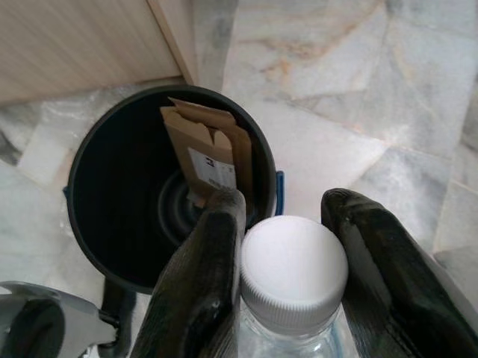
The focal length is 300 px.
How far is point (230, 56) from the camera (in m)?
0.756
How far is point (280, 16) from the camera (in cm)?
76.5
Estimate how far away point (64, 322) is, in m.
0.364
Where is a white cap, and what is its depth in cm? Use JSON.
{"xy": [293, 260], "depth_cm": 7.3}
